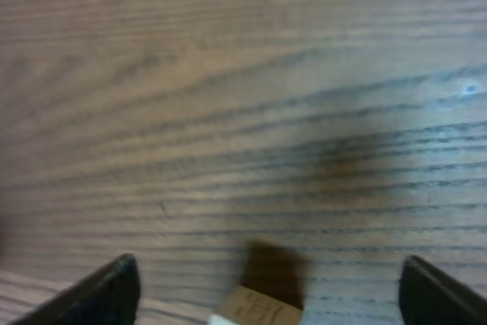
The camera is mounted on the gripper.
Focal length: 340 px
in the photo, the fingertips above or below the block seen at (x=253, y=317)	Above.
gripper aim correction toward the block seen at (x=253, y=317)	Left 5 mm, down 39 mm.
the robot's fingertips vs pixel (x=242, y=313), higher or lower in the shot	Higher.
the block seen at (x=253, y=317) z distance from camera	128 mm.
